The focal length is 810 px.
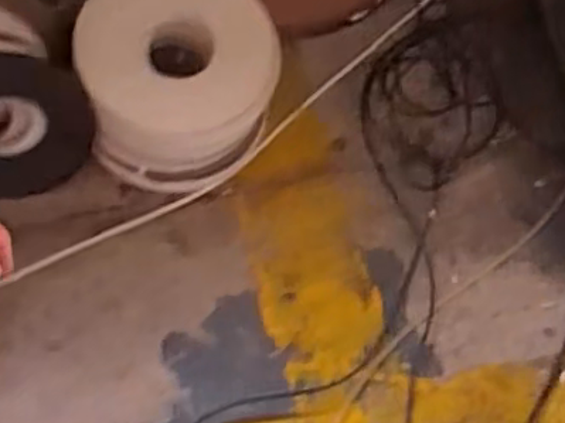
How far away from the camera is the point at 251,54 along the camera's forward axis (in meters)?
1.525

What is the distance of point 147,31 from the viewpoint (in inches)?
59.87

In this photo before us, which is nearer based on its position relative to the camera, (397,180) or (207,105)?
(207,105)

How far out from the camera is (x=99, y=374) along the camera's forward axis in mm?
1483

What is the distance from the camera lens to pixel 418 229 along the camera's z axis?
1.700 m

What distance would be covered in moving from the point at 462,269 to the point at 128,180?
27.62 inches

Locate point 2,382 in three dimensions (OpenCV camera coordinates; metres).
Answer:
(-0.518, 0.316, 1.452)

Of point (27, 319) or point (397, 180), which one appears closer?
point (27, 319)

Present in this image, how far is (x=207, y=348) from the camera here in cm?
153.2

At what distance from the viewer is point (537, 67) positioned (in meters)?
1.762

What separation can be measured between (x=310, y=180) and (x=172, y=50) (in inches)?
16.08

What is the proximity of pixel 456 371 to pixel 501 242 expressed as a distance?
294mm

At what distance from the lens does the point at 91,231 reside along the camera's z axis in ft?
5.214

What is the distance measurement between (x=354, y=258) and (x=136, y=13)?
0.647 metres

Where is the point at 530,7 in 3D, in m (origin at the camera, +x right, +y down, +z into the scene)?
(0.520, -0.431, 1.762)

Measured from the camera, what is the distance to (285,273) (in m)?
1.627

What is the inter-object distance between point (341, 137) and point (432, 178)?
209 millimetres

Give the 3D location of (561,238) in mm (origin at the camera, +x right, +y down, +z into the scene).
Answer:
(567, 56, 1700)

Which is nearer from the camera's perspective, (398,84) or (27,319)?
(27,319)

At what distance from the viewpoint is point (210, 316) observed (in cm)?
156.2

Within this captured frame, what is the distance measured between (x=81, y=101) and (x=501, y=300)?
3.003 feet
